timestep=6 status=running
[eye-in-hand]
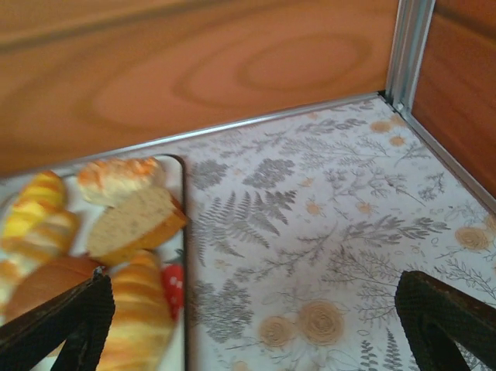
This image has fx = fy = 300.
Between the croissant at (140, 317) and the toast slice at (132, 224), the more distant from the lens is the toast slice.
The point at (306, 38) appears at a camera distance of 46 cm.
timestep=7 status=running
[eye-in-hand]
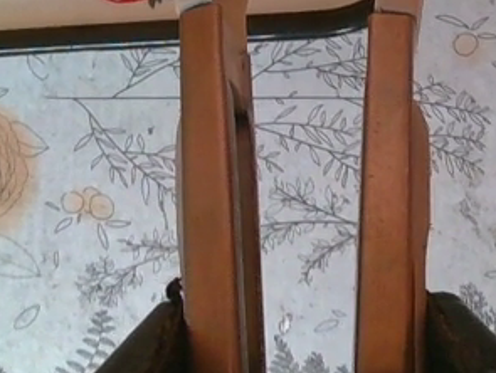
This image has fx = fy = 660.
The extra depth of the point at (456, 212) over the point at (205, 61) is 14 cm.
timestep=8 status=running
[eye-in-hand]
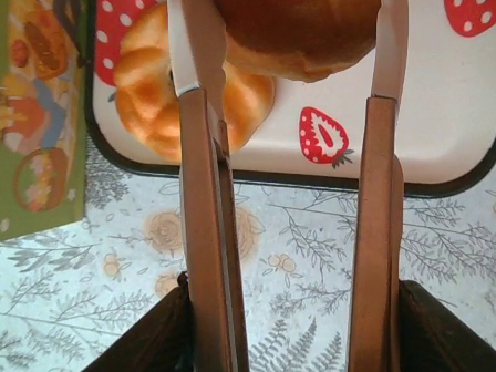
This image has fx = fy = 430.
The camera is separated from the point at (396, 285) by 9 cm.
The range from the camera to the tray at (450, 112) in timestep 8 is 25 cm.
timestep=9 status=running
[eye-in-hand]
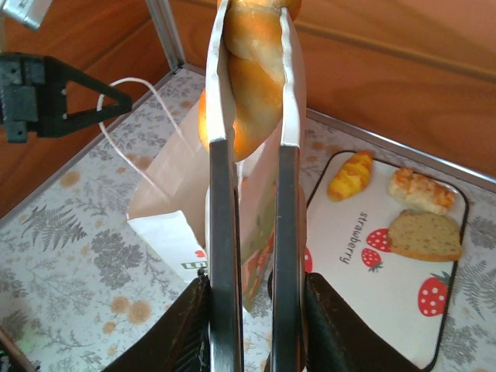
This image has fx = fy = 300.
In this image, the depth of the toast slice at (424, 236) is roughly 51 cm.
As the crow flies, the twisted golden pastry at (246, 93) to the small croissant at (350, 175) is 47 cm.
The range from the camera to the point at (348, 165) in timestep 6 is 40 cm.
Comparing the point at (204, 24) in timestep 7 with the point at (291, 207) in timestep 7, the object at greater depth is the point at (291, 207) in timestep 7.
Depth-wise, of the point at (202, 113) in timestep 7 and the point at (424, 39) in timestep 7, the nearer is the point at (202, 113) in timestep 7.
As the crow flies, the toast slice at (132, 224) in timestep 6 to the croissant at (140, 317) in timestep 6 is 12 cm.
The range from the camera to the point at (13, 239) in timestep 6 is 36 cm.
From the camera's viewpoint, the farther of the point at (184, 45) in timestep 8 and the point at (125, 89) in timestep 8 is the point at (125, 89) in timestep 8.
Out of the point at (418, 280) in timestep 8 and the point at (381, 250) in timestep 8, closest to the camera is the point at (381, 250) in timestep 8.
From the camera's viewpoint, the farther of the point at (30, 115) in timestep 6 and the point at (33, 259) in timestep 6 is the point at (30, 115) in timestep 6.
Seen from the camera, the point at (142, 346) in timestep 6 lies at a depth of 24 cm.
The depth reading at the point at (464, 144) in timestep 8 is 25 cm.
